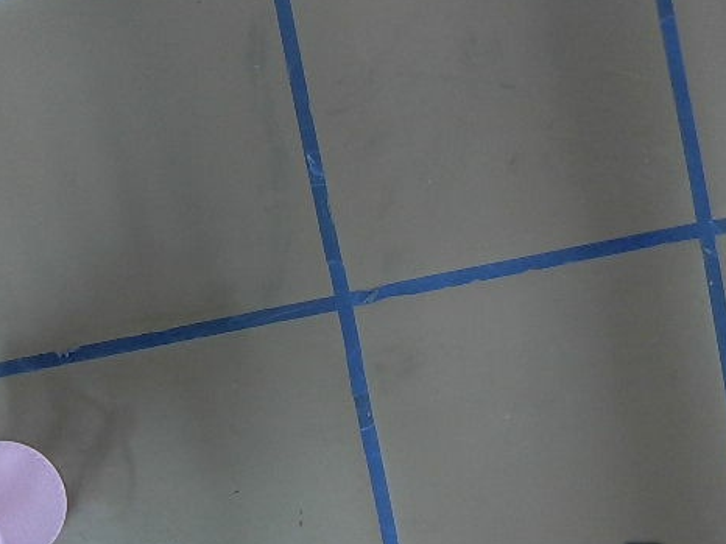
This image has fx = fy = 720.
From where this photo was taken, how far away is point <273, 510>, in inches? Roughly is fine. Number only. 19
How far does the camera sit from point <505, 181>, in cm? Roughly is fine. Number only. 47
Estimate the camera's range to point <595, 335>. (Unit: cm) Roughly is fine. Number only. 48
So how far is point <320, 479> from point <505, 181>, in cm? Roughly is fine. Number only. 23
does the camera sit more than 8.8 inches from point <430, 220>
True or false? True
